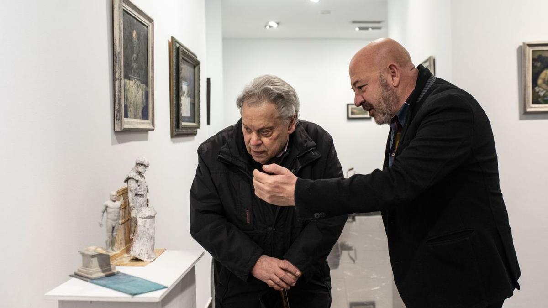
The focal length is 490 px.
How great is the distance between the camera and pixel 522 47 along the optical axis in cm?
415

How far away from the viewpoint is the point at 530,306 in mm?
4242

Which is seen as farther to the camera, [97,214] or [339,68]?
[339,68]

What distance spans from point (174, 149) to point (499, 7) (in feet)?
9.73

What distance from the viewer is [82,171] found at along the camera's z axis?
223 centimetres

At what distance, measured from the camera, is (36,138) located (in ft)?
6.13

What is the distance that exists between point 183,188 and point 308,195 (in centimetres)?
270

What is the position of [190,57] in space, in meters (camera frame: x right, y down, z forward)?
(-0.73, -0.85, 4.32)

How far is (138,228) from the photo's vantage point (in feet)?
7.38

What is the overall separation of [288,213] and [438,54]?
328 centimetres

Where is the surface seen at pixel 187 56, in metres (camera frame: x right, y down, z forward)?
(-0.74, -0.83, 4.18)

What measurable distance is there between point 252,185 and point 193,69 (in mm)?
2641

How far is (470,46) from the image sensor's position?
14.0ft

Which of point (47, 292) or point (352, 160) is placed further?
point (352, 160)

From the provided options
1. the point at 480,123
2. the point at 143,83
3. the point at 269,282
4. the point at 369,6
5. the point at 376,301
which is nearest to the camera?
the point at 480,123

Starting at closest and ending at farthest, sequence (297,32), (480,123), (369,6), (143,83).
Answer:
(480,123), (143,83), (369,6), (297,32)

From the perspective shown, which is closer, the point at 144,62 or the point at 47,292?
the point at 47,292

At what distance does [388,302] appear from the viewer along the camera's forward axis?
15.6ft

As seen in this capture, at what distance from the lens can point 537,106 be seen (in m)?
4.19

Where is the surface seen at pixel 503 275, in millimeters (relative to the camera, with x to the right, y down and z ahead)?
(809, 428, 1737)

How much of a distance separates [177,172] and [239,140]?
1.90 meters

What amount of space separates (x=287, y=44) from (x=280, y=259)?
390 inches

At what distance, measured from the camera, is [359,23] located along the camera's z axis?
9.90 m
